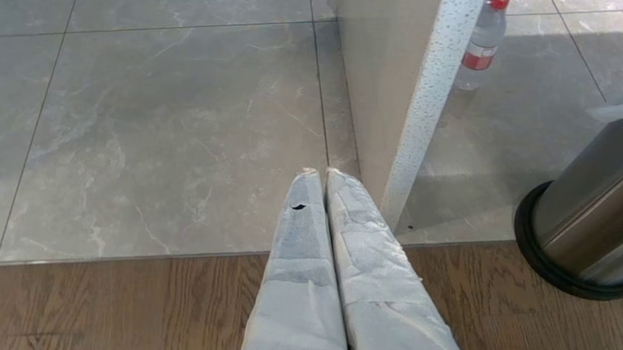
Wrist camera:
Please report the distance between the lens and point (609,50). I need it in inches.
45.1in
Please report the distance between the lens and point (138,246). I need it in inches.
32.0in
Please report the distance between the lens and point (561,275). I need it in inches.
31.0in
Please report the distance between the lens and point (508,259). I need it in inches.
32.7in
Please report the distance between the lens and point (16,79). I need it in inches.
41.7in
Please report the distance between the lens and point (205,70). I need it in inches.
43.2in
